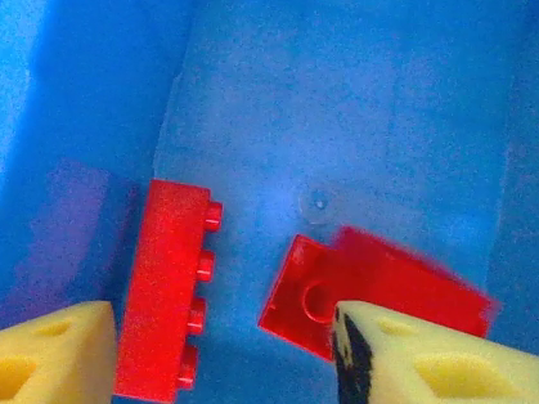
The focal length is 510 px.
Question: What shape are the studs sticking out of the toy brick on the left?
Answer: The studs are short cylinders.

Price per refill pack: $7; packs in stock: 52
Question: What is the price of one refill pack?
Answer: $7

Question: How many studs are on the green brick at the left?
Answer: It's red, not green; four studs show.

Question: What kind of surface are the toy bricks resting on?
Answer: They are resting on the bottom of a blue plastic bin.

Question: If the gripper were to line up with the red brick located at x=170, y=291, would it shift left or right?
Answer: Left.

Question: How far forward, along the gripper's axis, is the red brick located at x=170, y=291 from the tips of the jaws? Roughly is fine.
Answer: About 49 millimetres.

